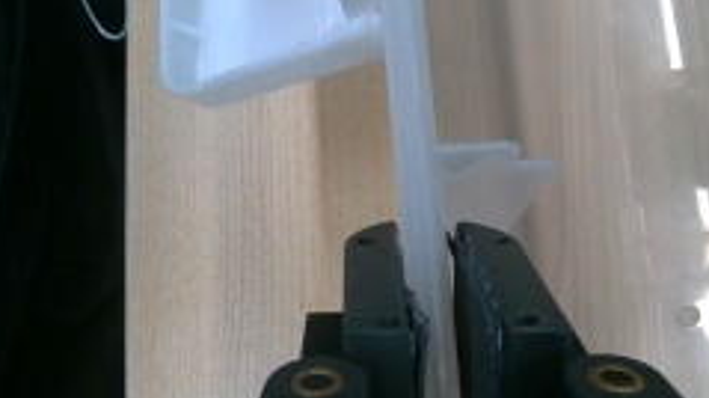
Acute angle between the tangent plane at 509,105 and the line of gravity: 90 degrees
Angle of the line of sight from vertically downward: 14 degrees
